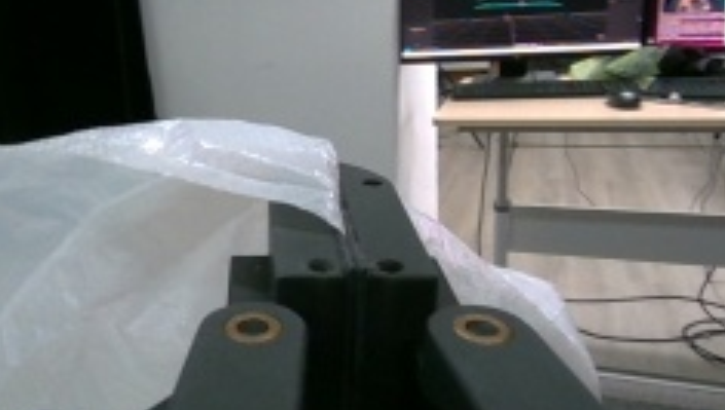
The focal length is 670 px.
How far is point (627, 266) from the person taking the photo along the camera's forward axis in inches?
95.88

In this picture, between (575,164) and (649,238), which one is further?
(575,164)

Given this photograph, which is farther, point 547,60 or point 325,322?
point 547,60

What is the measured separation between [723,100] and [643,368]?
2.388 feet

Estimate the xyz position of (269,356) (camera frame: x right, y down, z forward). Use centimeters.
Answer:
(-0.9, 1.5, 6.7)

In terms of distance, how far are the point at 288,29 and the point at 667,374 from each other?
1.308 meters

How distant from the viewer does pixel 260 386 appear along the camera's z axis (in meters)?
0.062

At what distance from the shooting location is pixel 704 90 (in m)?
1.533

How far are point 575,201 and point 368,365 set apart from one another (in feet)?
10.013

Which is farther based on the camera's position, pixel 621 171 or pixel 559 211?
pixel 621 171

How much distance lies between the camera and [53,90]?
5.067 ft

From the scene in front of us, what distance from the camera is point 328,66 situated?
1.785m

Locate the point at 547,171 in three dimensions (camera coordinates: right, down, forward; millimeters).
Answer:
(886, -170, 3435)

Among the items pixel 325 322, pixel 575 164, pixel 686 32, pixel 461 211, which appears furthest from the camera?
pixel 575 164

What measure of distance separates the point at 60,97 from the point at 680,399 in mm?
1662

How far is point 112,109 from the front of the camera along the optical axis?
1581mm

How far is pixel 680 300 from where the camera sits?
2.193m

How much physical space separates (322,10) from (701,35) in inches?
35.34

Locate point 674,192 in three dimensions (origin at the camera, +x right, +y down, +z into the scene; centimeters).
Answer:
(130.3, -5.7, 305.3)

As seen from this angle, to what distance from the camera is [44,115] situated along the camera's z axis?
1561 mm

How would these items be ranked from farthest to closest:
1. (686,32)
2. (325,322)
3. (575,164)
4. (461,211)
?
(575,164) > (461,211) > (686,32) > (325,322)

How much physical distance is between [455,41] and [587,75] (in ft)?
1.094

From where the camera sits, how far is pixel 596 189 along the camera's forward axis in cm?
314.4
